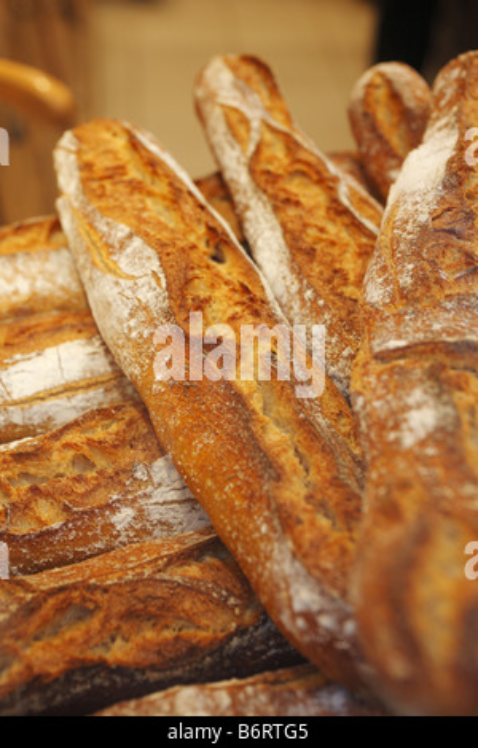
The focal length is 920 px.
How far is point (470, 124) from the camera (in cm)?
57.5
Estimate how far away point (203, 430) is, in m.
0.500
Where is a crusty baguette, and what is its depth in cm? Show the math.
Position in the image: (219, 422)
Edge pixels: (85, 126), (357, 680)
Size in pixels = √((357 − 85)² + (680 − 126)²) = 617 px
Real size ≈ 34.0 cm
Distance from the camera = focal length × real size ÷ size in pixels = 920 × 34.0 ÷ 617 = 50.7 cm
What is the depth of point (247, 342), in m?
0.518
